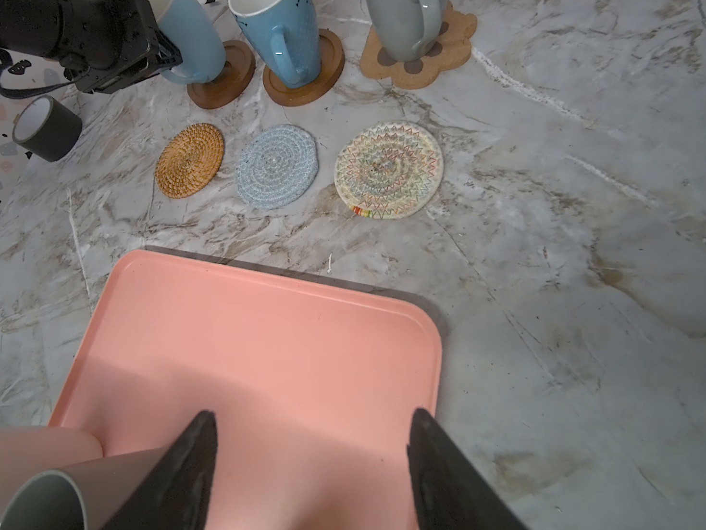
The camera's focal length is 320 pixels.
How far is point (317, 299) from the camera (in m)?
0.304
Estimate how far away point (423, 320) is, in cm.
25.9
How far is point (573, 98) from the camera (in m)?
0.289
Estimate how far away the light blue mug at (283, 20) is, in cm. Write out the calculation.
Actual size: about 7.7 cm
Opposite edges: (242, 31), (315, 13)
Apparent size = sqrt((315 - 242)^2 + (31 - 13)^2) = 75 px
Distance from the camera = focal length * actual size / apparent size = 320 * 7.7 / 75 = 32.9 cm
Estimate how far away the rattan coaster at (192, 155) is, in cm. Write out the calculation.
Actual size: about 10.6 cm
Opposite edges: (161, 189), (219, 131)
Apparent size = sqrt((219 - 161)^2 + (189 - 131)^2) = 82 px
Distance from the camera = focal length * actual size / apparent size = 320 * 10.6 / 82 = 41.4 cm
